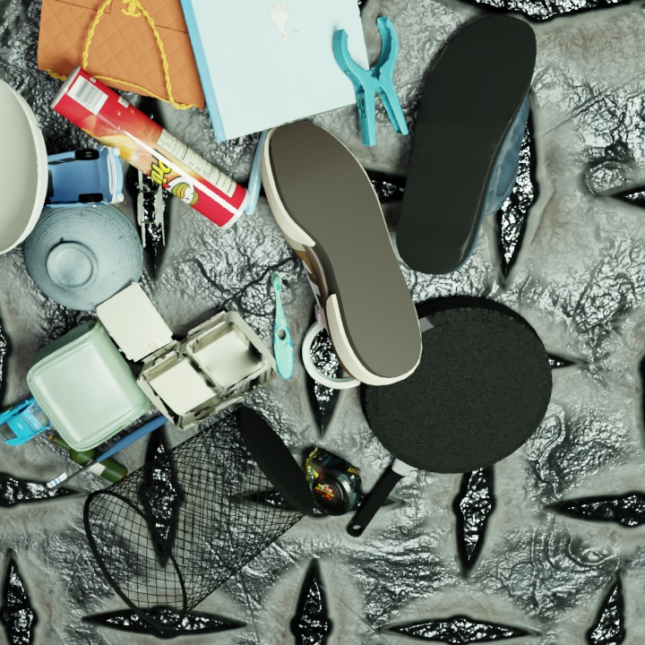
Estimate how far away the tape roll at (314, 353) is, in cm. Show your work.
Edge pixels: (313, 323), (355, 387)
Actual size across the line of sight ≈ 9.0 cm
Size in pixels = sqrt((355 - 313)^2 + (387 - 323)^2) = 77 px
Focal length ≈ 820 px
Distance = focal length * actual size / size in pixels = 820 * 9.0 / 77 = 95.8 cm
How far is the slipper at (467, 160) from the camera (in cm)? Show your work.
Edge pixels: (493, 14), (441, 273)
Actual size across the line of sight ≈ 27.5 cm
Size in pixels = sqrt((493 - 441)^2 + (273 - 14)^2) = 264 px
Distance = focal length * actual size / size in pixels = 820 * 27.5 / 264 = 85.4 cm
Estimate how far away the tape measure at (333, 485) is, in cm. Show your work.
Edge pixels: (325, 449), (325, 514)
Actual size across the line of sight ≈ 7.9 cm
Size in pixels = 514 - 449 = 65 px
Distance = focal length * actual size / size in pixels = 820 * 7.9 / 65 = 99.7 cm
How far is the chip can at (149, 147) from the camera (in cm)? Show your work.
Edge pixels: (62, 85), (242, 214)
Actual size across the line of sight ≈ 22.7 cm
Size in pixels = sqrt((242 - 62)^2 + (214 - 85)^2) = 221 px
Distance = focal length * actual size / size in pixels = 820 * 22.7 / 221 = 84.2 cm
